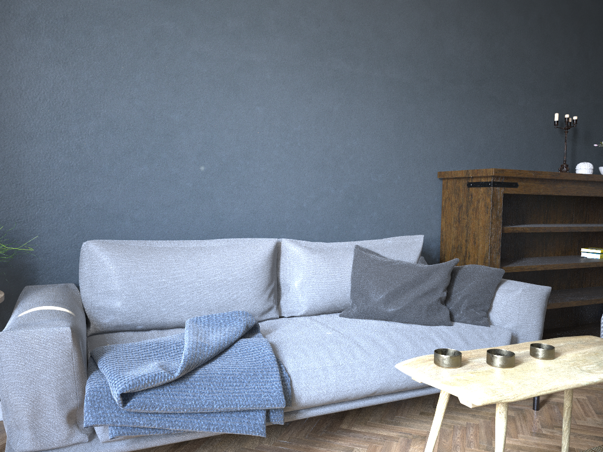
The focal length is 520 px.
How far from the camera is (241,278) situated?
231cm

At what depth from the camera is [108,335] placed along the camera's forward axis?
6.81 feet

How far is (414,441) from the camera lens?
7.00 ft

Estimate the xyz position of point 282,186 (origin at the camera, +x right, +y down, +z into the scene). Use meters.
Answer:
(-0.10, -0.25, 2.80)

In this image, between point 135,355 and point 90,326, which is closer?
point 135,355

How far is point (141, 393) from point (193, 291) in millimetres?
674

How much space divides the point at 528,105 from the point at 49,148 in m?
2.99

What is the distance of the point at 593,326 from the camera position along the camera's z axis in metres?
3.86

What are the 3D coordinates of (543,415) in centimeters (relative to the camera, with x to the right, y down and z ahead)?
(112, 84, 242)

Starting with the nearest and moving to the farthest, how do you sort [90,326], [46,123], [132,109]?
[90,326], [46,123], [132,109]

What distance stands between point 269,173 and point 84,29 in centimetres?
108

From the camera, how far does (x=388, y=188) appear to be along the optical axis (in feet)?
10.2

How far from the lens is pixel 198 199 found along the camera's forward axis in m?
2.60

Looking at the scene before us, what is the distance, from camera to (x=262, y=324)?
7.75ft

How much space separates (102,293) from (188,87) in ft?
3.55

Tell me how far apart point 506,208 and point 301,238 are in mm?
1509

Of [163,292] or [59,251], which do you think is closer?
[163,292]

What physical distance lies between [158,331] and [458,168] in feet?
7.01

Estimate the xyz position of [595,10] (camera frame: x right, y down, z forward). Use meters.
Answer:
(2.14, -1.64, 3.81)

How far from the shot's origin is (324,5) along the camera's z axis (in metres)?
2.84

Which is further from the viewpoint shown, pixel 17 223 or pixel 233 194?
pixel 233 194

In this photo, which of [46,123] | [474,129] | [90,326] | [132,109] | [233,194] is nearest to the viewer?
[90,326]

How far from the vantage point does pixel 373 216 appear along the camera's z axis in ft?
10.1
